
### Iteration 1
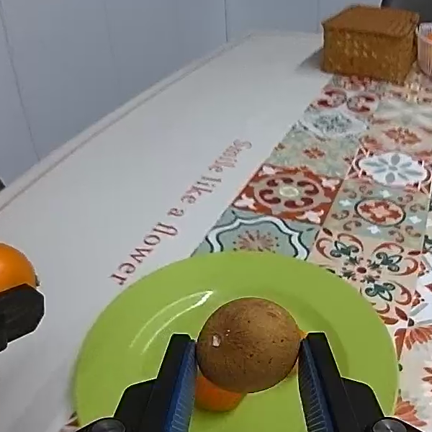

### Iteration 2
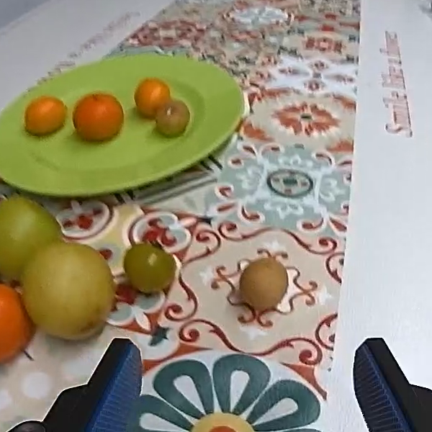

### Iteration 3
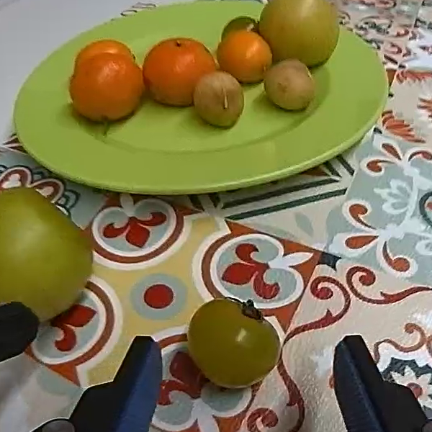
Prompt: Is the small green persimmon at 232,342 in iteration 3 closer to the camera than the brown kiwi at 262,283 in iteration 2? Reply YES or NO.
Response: YES.

